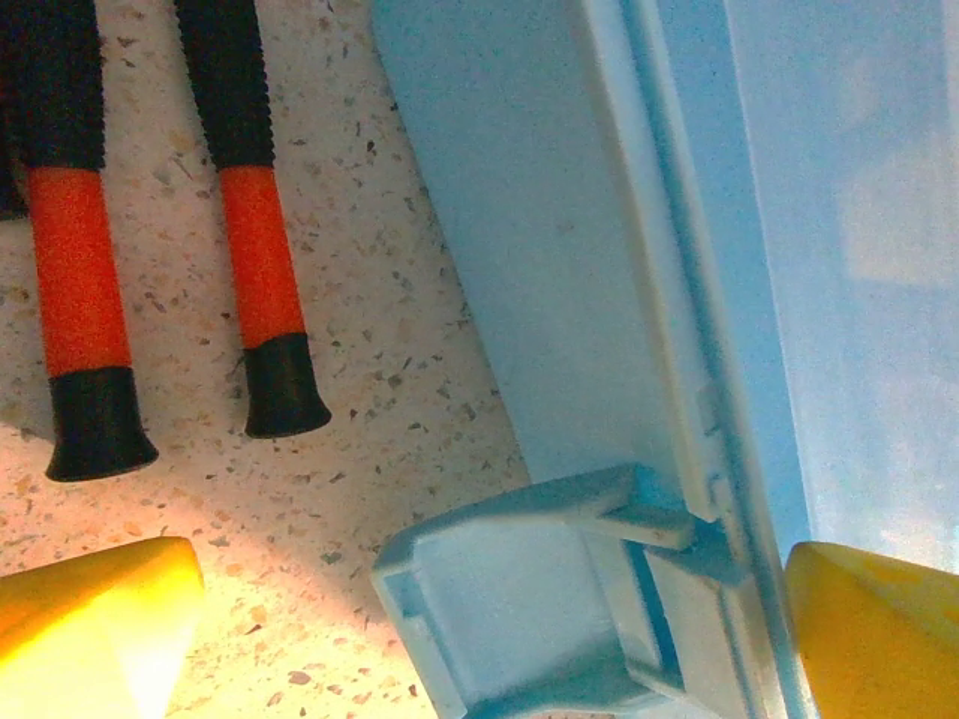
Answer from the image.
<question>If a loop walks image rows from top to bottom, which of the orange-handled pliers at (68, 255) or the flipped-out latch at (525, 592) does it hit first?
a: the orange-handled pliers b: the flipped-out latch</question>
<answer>a</answer>
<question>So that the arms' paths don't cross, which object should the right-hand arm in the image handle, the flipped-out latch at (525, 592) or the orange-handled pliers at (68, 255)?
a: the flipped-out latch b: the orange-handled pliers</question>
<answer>a</answer>
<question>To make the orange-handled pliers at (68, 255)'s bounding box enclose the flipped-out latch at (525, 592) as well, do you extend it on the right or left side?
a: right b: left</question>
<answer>a</answer>
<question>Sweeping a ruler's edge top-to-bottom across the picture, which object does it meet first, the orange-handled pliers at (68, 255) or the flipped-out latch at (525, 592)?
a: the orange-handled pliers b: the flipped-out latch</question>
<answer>a</answer>
